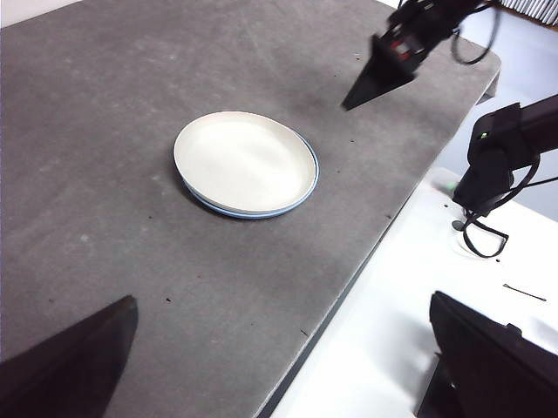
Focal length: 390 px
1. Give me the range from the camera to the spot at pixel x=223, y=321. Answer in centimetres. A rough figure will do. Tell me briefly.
That's 45 cm.
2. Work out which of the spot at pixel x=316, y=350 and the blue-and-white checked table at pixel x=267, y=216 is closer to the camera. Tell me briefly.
I don't see a blue-and-white checked table.
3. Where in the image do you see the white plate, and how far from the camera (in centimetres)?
x=245, y=160, 60 cm
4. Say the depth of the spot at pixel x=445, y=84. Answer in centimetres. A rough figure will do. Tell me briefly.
81 cm, roughly.
